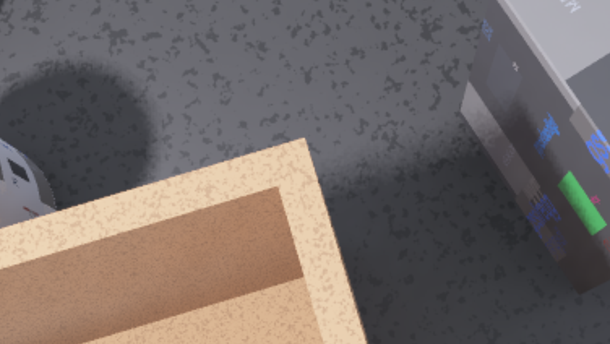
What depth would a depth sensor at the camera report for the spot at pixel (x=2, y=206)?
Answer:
about 17.6 inches
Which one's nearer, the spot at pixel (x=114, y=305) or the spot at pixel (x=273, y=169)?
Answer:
the spot at pixel (x=273, y=169)
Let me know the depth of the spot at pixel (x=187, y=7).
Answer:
about 21.3 inches
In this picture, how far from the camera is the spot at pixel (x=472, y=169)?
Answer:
about 20.3 inches
